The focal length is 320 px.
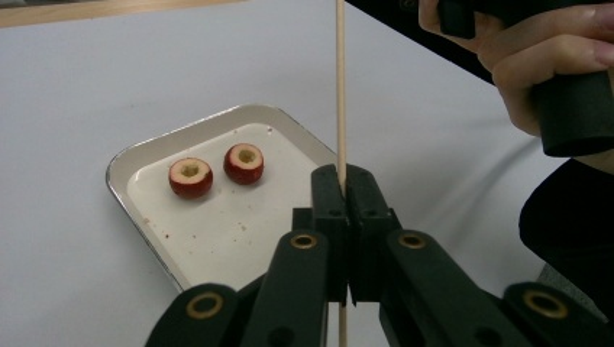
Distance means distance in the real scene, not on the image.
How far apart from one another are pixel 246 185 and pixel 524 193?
26.3 cm

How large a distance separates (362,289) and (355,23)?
508 millimetres

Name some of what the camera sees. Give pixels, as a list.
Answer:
- thin wooden skewer (341,87)

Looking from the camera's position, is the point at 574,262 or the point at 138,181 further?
the point at 138,181

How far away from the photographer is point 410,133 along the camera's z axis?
33.2cm

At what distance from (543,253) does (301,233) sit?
0.199 m

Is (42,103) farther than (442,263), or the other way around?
(42,103)

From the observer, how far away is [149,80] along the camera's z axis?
310 millimetres

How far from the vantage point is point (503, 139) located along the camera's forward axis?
357mm

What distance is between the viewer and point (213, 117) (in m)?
0.261

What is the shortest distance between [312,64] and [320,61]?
1.7cm

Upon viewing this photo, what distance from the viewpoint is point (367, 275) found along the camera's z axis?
78 mm

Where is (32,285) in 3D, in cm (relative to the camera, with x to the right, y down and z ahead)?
(-15.0, 6.1, 17.1)

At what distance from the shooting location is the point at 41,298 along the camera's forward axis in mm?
167

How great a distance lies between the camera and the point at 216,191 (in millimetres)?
232

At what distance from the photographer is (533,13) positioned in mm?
139

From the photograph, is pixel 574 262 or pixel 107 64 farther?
pixel 107 64

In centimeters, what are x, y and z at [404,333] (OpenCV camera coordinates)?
(2.1, 3.4, 6.6)
